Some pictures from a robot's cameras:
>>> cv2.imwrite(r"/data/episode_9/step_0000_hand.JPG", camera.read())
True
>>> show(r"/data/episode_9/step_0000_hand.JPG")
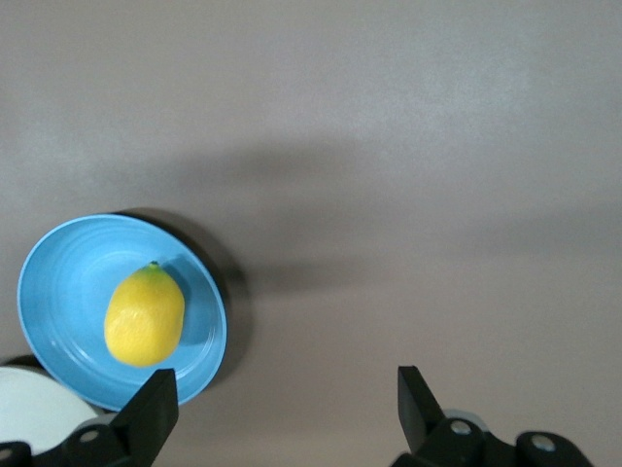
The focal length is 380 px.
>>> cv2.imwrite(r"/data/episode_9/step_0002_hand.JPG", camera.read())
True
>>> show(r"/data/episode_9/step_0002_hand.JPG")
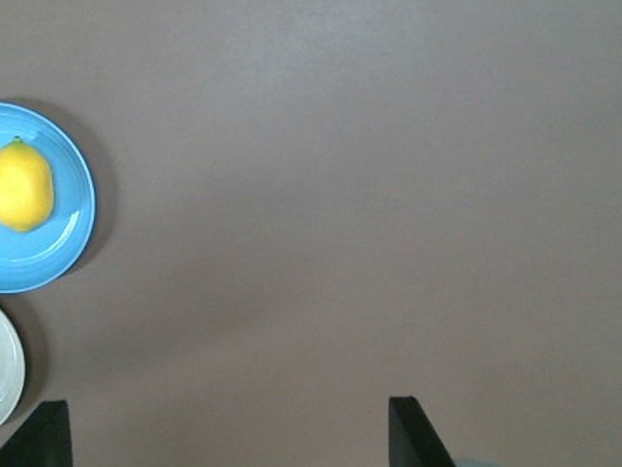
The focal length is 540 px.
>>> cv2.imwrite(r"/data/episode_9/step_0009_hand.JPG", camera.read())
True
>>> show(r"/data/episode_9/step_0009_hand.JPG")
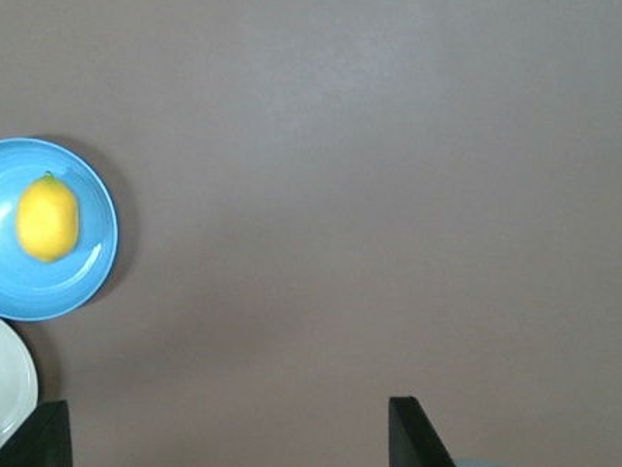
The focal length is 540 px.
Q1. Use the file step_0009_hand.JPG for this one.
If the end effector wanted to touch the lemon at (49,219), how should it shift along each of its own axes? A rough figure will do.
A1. 20 cm left, 0 cm up and 38 cm forward in the gripper frame.

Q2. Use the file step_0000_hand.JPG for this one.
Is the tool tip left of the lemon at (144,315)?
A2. No.

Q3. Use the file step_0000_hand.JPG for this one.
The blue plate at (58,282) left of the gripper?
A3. Yes.

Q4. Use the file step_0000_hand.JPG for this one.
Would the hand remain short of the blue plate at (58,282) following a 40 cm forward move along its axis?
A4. No.

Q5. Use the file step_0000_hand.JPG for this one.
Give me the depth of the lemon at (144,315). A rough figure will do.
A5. I'd say 30 cm.

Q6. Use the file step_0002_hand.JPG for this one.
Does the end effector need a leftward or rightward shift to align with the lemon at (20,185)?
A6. Pretty sure it's left.

